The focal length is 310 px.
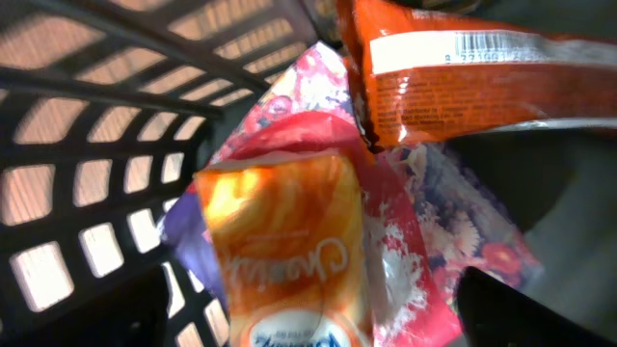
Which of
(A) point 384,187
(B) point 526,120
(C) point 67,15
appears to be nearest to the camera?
(C) point 67,15

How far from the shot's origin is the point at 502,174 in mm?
165

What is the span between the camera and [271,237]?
97mm

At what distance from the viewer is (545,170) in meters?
0.161

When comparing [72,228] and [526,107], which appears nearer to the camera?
[526,107]

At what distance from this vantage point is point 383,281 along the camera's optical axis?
119mm

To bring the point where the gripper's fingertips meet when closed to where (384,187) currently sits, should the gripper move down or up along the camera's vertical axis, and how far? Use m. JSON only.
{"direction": "up", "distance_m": 0.029}

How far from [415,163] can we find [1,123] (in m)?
0.129

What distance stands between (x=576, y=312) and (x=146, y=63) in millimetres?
234

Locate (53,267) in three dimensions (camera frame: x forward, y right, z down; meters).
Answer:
(0.112, -0.093, 0.034)

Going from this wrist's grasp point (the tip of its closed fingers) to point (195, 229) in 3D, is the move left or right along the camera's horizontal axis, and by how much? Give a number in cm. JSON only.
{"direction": "left", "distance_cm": 5.1}

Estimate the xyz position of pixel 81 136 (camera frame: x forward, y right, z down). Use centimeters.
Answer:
(11.1, -8.2, -1.3)

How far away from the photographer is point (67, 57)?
7.8 centimetres

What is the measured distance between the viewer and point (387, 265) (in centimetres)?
11.8

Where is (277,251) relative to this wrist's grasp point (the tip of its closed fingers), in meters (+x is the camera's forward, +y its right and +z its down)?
(0.003, -0.010, -0.010)

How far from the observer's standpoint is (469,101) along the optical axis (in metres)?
0.089

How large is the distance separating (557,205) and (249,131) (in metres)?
0.162

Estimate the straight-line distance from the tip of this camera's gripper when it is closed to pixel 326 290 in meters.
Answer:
0.008

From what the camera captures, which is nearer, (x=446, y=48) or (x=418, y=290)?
(x=446, y=48)

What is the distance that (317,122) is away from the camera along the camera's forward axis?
121mm

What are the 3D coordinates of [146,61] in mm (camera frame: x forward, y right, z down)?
(93, -50, -34)

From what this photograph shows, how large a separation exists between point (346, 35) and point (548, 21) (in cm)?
12.2

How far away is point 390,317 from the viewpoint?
0.123 meters

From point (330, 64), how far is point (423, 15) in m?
0.037

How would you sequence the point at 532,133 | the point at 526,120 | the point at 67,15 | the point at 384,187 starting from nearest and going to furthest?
1. the point at 67,15
2. the point at 526,120
3. the point at 384,187
4. the point at 532,133

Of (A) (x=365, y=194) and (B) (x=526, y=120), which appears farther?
(A) (x=365, y=194)

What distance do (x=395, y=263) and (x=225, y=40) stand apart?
0.322 feet
